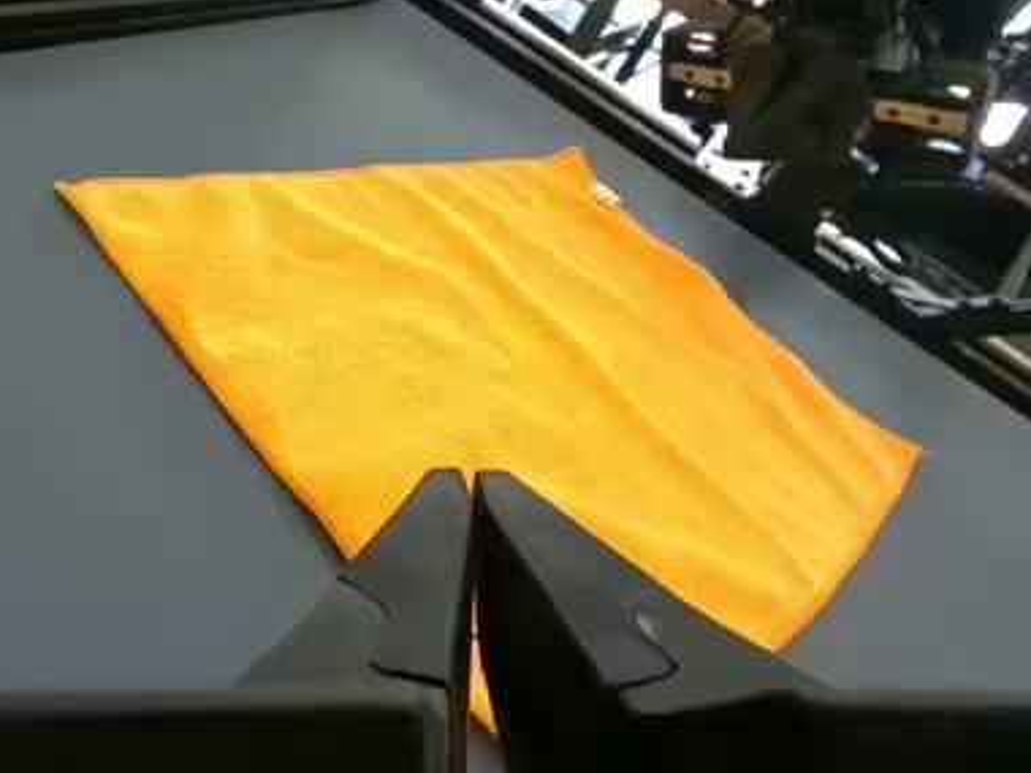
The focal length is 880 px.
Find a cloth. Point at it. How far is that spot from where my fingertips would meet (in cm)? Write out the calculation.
Where the fingertips would meet: at (468, 515), depth ≈ 11.0 cm
Cloth: at (430, 315), depth ≈ 38.6 cm
Ahead = object depth - fingertip depth = 38.6 - 11.0 = 27.6 cm
Right of the fingertips ≈ 0.9 cm
Down from the fingertips ≈ -3.9 cm
Total distance = sqrt(ahead^2 + right^2 + down^2) = sqrt(27.6^2 + 0.9^2 + (-3.9)^2) = 27.9 cm
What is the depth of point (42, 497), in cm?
23.1
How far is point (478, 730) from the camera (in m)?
0.237
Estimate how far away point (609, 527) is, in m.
0.331
